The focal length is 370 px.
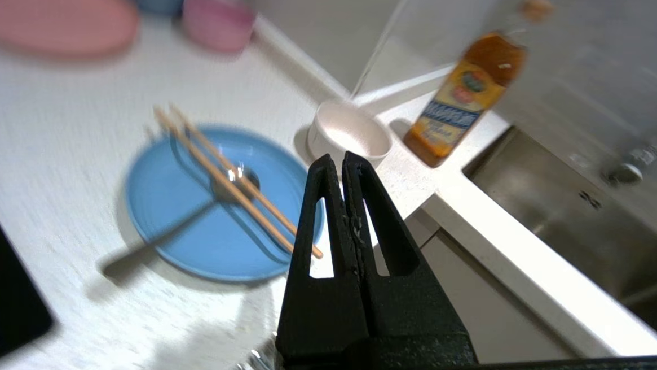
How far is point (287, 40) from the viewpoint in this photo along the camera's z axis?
2.036 feet

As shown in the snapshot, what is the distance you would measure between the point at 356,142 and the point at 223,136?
0.621ft

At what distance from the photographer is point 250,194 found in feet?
1.306

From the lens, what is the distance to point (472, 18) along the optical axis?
694 millimetres

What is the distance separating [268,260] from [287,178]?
0.117 metres

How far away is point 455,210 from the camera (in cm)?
55.3

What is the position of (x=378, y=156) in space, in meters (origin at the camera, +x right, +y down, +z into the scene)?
(0.064, -0.037, 0.481)

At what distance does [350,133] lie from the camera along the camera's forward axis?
1.755 feet

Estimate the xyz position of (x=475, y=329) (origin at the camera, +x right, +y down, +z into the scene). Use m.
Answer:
(0.243, 0.240, 0.611)

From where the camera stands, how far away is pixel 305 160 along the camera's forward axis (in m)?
0.498

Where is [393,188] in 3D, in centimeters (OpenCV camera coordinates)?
(9.2, 0.6, 53.0)

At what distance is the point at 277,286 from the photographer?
1.174ft

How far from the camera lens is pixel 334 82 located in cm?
58.0

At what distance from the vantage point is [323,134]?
47.0cm
